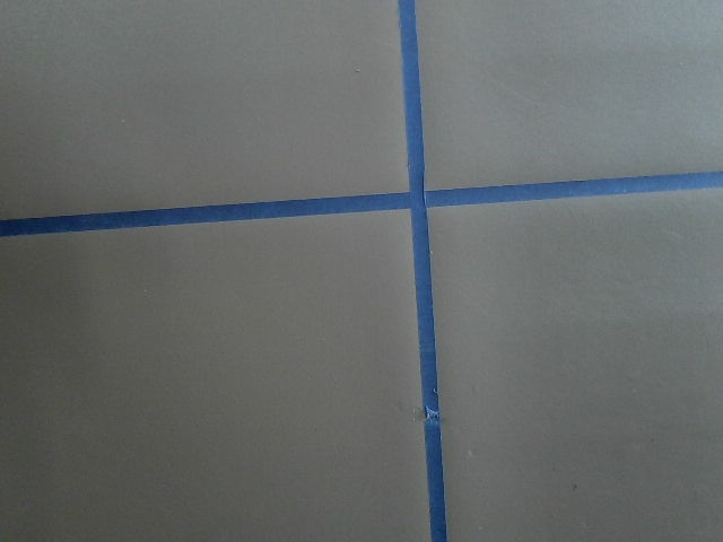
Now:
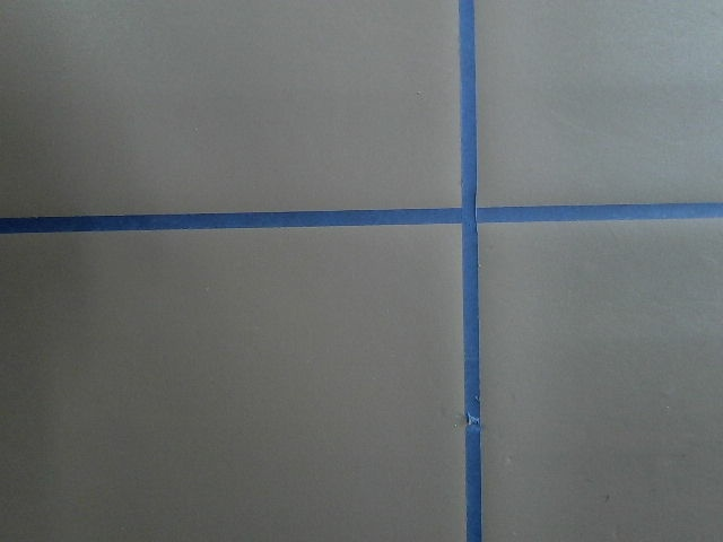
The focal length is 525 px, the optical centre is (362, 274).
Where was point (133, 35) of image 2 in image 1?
[49, 22]
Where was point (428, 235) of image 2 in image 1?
[376, 222]
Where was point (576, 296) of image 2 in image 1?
[534, 279]
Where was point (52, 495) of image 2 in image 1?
out of view
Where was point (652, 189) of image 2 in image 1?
[610, 162]
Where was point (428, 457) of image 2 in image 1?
[387, 454]
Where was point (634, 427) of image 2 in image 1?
[599, 413]
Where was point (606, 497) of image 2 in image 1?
[573, 486]
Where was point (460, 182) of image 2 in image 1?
[407, 164]
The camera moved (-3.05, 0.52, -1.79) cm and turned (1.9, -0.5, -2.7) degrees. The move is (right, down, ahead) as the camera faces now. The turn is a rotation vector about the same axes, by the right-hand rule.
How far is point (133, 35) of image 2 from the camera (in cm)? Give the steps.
Same point in image 1: (49, 22)
Lens distortion: small
Without the rotation = (49, 22) rotated by (-1.9, 0.5, 2.7) degrees = (72, 30)
Disparity in x = 72 − 133 = -61 px
Pixels from centre = 72 − 362 = -290 px
Depth = (focal length × move right − pixels from centre × move ahead) ÷ disparity = (525 × (-3.05) − (-290) × (-1.79)) ÷ (-61) = (-1601.25 − 519.1) ÷ (-61) = -2120.35 ÷ (-61) = 34.8 cm
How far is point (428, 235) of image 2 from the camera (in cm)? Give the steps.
Same point in image 1: (376, 222)
Lens distortion: small
Without the rotation = (376, 222) rotated by (-1.9, 0.5, 2.7) degrees = (383, 240)
Disparity in x = 383 − 428 = -45 px
Pixels from centre = 383 − 362 = 21 px
Depth = (focal length × move right − pixels from centre × move ahead) ÷ disparity = (525 × (-3.05) − 21 × (-1.79)) ÷ (-45) = (-1601.25 − (-37.59)) ÷ (-45) = -1563.66 ÷ (-45) = 34.7 cm
